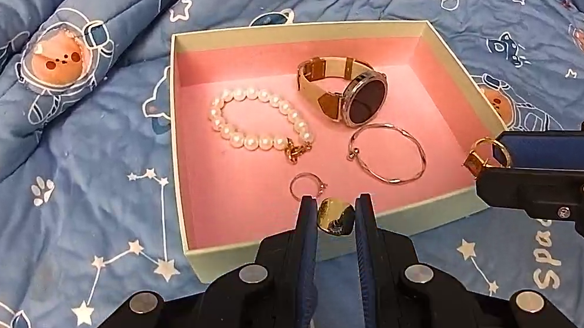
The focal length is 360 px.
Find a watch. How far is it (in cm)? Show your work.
Pixel: (360, 102)
Endpoints: (299, 66), (380, 107)
Size in pixels = sqrt((380 - 299)**2 + (107 - 66)**2) = 91 px
True size ~ 6.7 cm
Depth = focal length * true size / size in pixels = 360 * 6.7 / 91 = 26.5 cm
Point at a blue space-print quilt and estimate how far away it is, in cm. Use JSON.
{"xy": [75, 166], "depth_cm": 17.9}
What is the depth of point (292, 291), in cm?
7.6
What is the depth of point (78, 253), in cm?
14.6
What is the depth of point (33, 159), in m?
0.17
